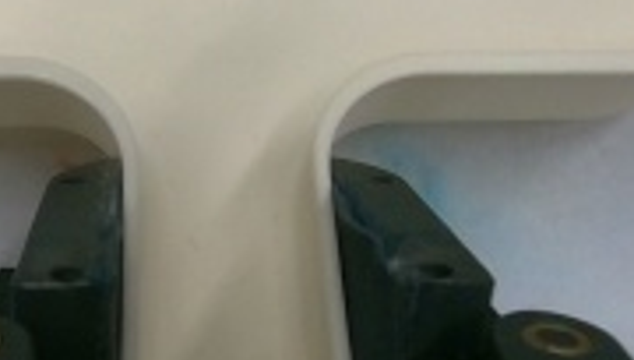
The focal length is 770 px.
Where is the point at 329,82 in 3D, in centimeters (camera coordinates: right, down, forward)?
(0.1, -1.4, 11.6)

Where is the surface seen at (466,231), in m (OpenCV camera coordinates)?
(0.023, 0.008, 0.128)

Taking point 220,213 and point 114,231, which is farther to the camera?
point 220,213

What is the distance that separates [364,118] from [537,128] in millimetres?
44

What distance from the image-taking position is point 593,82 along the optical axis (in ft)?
0.345

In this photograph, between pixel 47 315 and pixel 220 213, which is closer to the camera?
pixel 47 315

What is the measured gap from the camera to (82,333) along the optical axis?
0.072m

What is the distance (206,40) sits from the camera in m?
0.117

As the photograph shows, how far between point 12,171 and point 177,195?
33mm

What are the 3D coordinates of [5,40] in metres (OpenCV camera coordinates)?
(-0.047, -0.021, 0.112)

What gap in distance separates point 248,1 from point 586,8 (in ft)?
0.170

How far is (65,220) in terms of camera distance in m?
0.084

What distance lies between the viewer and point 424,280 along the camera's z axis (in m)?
0.076

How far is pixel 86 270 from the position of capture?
7.4cm

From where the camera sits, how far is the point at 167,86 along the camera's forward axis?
112mm

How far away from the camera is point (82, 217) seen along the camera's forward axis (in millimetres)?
85

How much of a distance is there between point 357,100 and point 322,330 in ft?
0.094

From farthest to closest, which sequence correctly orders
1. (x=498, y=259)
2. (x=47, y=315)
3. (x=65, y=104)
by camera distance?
(x=498, y=259), (x=65, y=104), (x=47, y=315)

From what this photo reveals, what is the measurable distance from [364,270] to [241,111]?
3.6 centimetres

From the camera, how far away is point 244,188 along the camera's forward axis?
0.107 meters

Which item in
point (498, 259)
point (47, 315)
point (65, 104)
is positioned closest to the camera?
point (47, 315)
